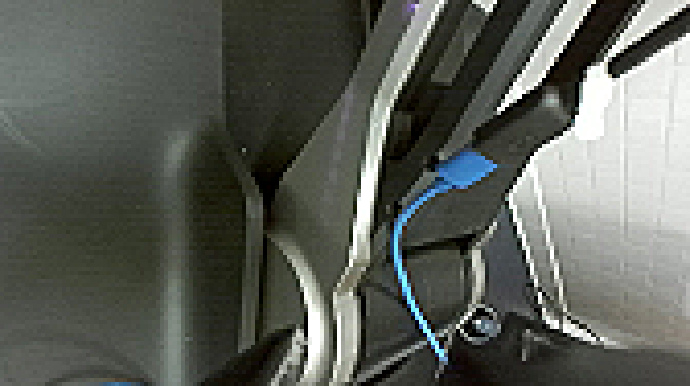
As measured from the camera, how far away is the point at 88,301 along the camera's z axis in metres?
0.194

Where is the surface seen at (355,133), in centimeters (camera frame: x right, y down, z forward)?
(0.8, -3.6, 18.8)

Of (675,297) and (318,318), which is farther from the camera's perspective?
(675,297)

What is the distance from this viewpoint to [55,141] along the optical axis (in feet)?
0.595

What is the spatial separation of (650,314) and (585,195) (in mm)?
715

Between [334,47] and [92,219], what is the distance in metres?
0.254

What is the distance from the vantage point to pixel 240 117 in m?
0.280

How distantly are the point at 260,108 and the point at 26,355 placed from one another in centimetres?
20.9

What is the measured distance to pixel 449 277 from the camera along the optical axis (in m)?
0.266

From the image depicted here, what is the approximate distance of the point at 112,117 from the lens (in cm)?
19.8

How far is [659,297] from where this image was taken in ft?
4.247

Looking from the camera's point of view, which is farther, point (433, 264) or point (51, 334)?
point (433, 264)

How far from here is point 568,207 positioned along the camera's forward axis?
1.175 m

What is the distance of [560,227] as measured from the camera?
4.194ft

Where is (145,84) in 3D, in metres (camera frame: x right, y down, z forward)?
(-0.110, -0.067, 0.207)

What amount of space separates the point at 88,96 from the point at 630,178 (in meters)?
1.181

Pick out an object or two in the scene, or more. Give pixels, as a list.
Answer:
- blue cable [400,256]

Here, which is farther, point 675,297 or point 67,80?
point 675,297
